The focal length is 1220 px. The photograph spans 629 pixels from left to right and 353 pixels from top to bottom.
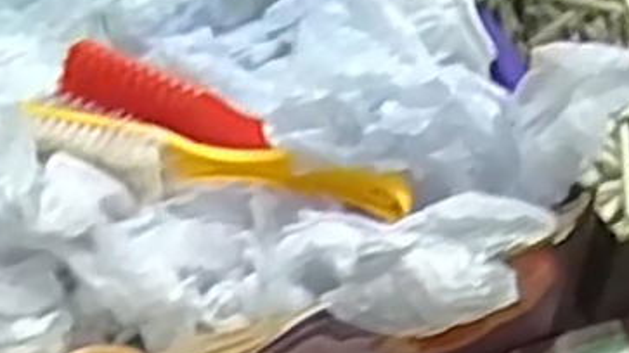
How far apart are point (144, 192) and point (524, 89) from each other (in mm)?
206

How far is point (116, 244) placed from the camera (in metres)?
0.634

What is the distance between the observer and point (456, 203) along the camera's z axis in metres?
0.602

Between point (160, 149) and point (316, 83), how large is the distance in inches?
3.82

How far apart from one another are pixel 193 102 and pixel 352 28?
0.324 ft

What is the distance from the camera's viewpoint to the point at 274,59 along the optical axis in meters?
0.705

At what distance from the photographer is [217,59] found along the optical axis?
0.678 meters

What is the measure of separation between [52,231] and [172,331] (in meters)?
0.083

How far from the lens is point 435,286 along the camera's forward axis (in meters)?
0.569

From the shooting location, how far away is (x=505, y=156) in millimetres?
627

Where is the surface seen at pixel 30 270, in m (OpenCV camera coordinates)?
(-0.143, 0.048, 0.613)

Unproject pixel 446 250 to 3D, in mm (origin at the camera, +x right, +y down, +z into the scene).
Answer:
(63, 36, 588)

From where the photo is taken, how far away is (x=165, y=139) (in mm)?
652

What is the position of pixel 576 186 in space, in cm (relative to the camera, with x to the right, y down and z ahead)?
(13.6, 0.5, 63.7)

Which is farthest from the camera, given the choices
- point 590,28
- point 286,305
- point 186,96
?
point 590,28

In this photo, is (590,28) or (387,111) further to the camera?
(590,28)

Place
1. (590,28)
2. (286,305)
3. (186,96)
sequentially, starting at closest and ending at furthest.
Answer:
1. (286,305)
2. (186,96)
3. (590,28)

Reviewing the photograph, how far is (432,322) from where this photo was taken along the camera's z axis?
58.2cm

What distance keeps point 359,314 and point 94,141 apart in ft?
0.570

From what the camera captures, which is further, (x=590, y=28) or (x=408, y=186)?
(x=590, y=28)

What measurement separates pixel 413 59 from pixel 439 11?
0.098ft

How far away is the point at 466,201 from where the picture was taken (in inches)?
23.72
